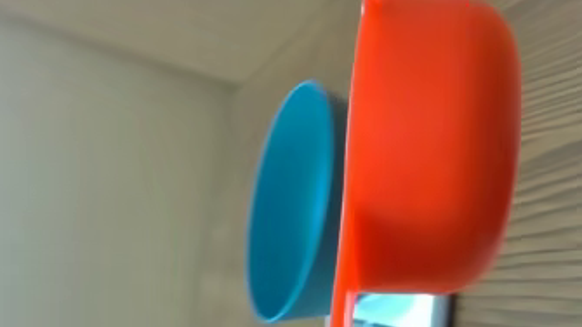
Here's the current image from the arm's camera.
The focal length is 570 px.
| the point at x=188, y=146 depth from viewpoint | 1.156m |
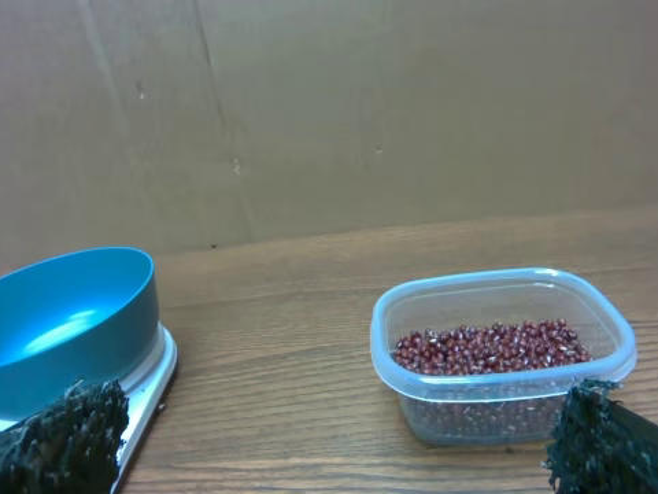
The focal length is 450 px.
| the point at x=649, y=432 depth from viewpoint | 0.069m |
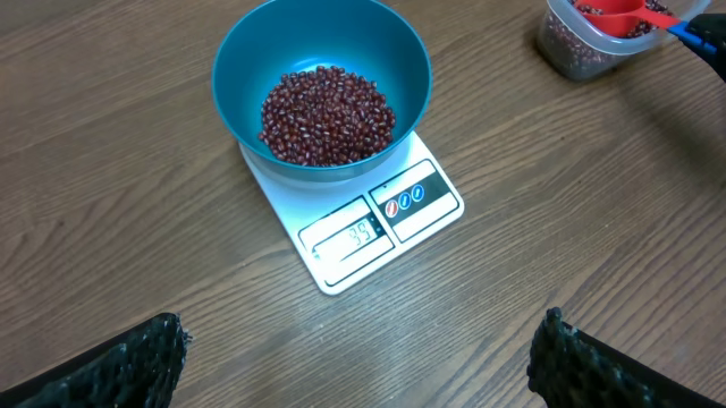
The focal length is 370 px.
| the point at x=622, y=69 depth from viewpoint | 0.425m |
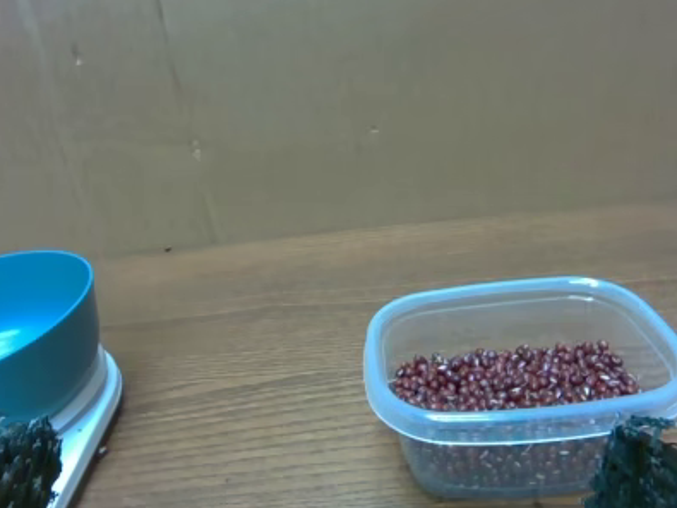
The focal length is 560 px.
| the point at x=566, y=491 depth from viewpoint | 0.287m |
